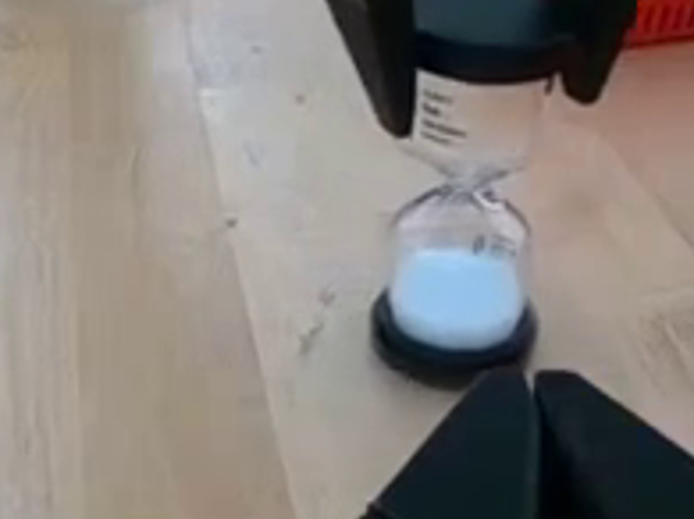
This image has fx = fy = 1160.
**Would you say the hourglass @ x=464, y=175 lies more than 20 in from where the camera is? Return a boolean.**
false

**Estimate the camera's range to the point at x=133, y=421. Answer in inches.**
11.8 in

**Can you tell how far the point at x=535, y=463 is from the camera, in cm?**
8.4 cm

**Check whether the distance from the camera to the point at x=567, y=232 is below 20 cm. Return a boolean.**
false

